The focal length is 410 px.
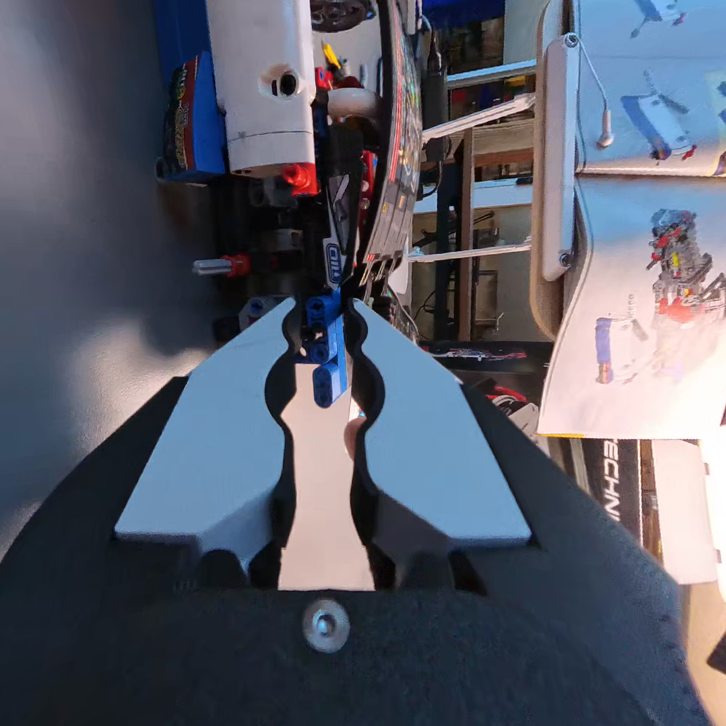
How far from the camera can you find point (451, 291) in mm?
1814

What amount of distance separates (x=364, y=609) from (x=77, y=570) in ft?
0.135

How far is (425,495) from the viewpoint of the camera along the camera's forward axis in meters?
0.072

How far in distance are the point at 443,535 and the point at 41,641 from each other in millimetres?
56

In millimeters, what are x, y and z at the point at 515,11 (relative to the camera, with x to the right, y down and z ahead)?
(1349, -3169, 3625)

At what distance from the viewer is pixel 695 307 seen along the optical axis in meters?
0.394

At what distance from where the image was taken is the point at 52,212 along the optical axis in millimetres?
89

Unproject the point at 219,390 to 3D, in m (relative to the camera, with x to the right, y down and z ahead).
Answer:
(-0.033, 0.006, 0.090)

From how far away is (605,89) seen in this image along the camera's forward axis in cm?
36.7

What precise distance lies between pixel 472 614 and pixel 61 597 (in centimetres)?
5.4

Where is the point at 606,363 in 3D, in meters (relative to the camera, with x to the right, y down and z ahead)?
(0.223, -0.001, 0.404)

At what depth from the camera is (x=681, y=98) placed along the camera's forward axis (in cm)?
37.2

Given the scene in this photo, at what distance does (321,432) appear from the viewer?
27.0cm

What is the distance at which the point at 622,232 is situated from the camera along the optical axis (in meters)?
0.363

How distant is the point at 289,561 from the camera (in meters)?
0.227

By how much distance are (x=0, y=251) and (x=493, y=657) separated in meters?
0.112
